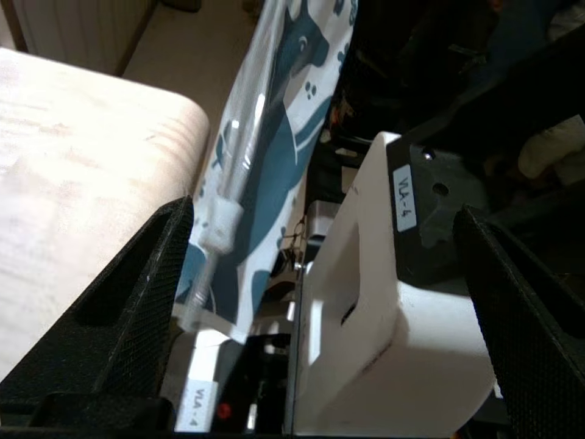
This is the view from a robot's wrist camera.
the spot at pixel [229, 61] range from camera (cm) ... 168
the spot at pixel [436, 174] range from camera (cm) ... 21
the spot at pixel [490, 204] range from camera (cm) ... 20
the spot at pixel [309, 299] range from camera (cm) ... 40
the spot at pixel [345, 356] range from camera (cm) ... 24
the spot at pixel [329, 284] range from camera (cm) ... 35
